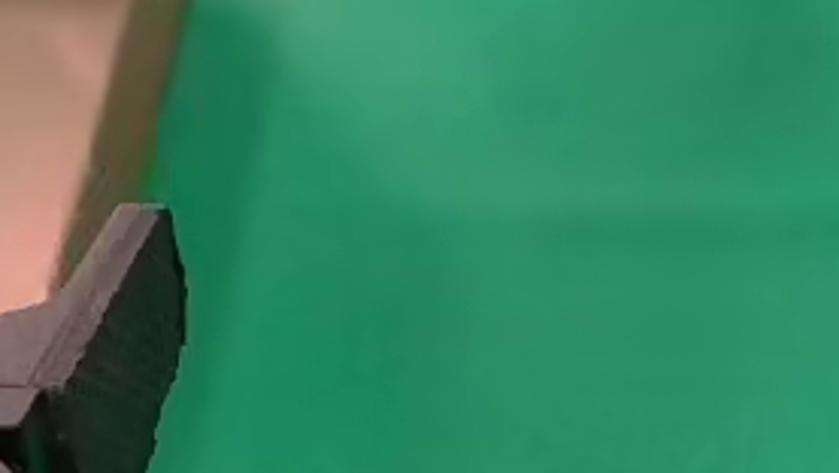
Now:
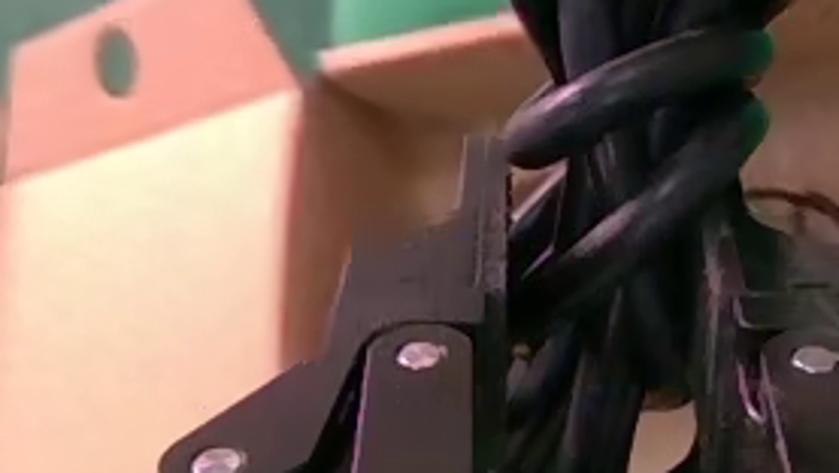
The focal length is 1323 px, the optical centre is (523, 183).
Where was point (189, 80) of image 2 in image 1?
out of view
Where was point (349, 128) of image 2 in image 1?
out of view
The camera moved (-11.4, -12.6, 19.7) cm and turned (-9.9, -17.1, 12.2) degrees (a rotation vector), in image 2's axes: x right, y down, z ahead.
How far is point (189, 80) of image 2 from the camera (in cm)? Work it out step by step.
Same point in image 1: out of view, so can't triangulate
Depth by eye ≈ 43.8 cm
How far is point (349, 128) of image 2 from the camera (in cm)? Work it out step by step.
Same point in image 1: out of view, so can't triangulate
Depth by eye ≈ 40.4 cm
